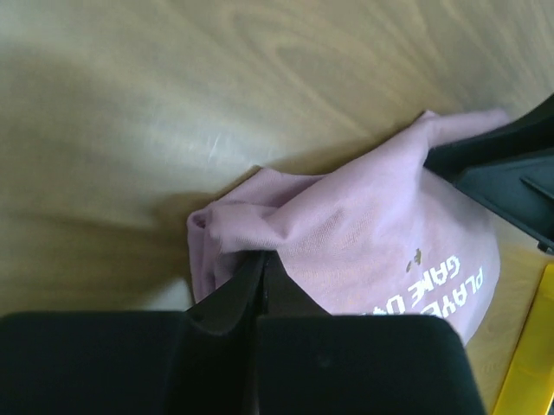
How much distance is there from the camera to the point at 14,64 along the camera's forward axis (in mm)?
94

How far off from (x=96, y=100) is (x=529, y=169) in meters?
0.215

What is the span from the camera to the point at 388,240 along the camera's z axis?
0.195m

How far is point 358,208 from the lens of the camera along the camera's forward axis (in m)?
0.174

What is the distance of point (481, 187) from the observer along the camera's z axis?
0.635ft

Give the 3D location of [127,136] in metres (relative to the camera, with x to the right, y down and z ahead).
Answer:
(-0.052, -0.026, 0.116)

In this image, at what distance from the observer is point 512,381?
0.539 m

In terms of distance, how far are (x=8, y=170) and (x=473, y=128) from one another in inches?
10.57

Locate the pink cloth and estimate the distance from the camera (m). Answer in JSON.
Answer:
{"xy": [363, 242], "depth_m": 0.182}

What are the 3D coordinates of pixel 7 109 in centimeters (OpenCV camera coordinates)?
(-7.7, -2.9, 9.5)

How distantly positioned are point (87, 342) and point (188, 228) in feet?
0.350

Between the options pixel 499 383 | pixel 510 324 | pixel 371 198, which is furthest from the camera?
pixel 499 383

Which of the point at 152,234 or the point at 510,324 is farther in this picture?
the point at 510,324

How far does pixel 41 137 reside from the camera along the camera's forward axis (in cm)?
10.2

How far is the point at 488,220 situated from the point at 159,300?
249 mm

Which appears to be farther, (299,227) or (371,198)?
(371,198)

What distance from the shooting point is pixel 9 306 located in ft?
0.351

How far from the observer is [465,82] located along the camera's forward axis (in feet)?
0.808
